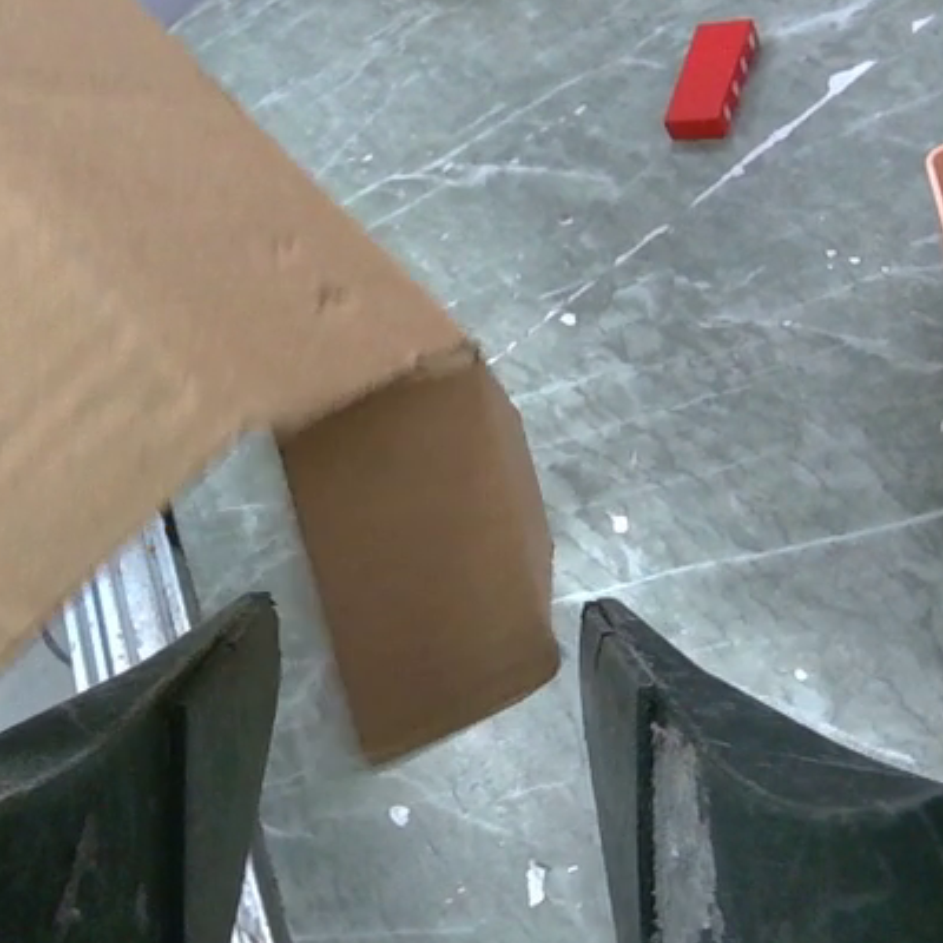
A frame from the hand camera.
### ok so the red block and the brown cardboard box @ (10,269), which one is further away from the camera in this shot
the red block

